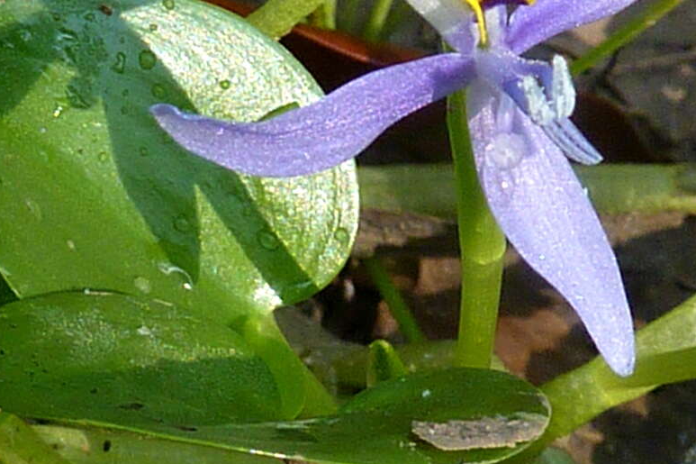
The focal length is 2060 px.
Seen from the camera, the green blade leaf near (370,425) lies at a depth of 10.5 centimeters.
The camera is separated from the ovate green leaf near (115,161) by 11.8 centimeters.
From the look of it, the purple flower is 10.3 centimeters from the camera.
Measured point to point, the ovate green leaf near (115,161) and the purple flower near (480,50) are 2.6 centimeters apart.
